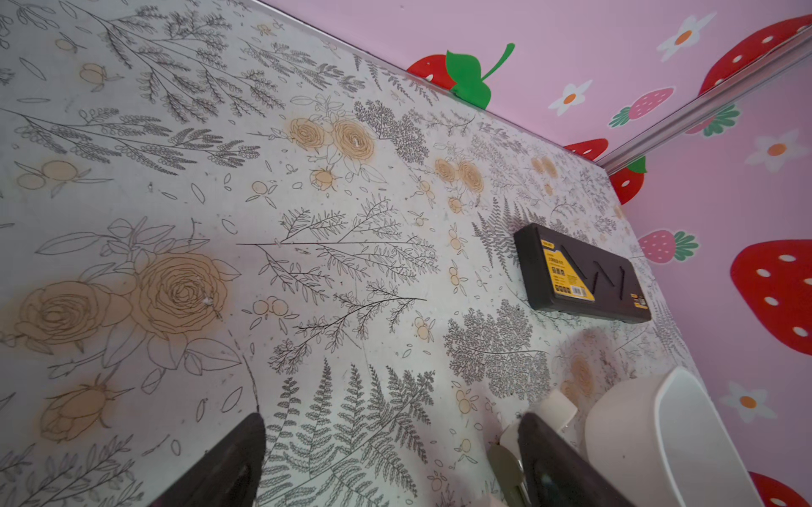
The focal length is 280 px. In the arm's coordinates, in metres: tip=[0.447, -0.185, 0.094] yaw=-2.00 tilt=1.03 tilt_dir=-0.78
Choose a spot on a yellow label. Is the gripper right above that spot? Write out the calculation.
Yellow label: pixel (568, 284)
Where the gripper would land: (317, 428)
Gap right in the image ≈ 0.253 m
Gap up in the image ≈ 0.126 m
Image right, in the arm's axes = (cos(yaw), sin(yaw)) = (cos(-2.00), sin(-2.00)) = (-0.416, -0.909)
Image up, in the arm's axes = (-sin(yaw), cos(yaw)) = (0.909, -0.416)
Move = gap right * image right + gap up * image up = 0.253 * (-0.416, -0.909) + 0.126 * (0.909, -0.416) = (0.009, -0.282) m
Target = tip + move = (0.447, -0.185) + (0.009, -0.282) = (0.456, -0.467) m
Length of the move = sqrt(0.009^2 + (-0.282)^2) = 0.282 m
Lined up (within 0.02 m)? 0.282 >= 0.02, so no
